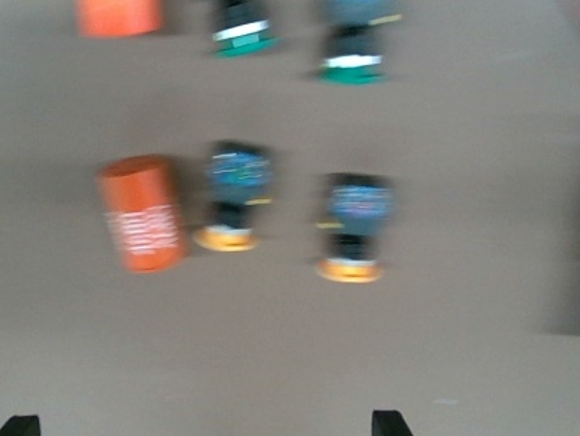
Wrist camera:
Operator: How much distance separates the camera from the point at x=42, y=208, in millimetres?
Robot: 442mm.
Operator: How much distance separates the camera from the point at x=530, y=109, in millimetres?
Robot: 400mm.
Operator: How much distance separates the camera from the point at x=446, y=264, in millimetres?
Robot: 456mm.
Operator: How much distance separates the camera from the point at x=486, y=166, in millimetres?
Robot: 419mm.
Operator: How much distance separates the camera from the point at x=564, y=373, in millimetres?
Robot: 498mm.
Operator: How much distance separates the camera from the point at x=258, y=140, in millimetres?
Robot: 416mm.
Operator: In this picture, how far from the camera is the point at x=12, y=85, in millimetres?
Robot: 399mm.
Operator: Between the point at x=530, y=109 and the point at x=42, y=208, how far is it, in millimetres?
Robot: 377mm.
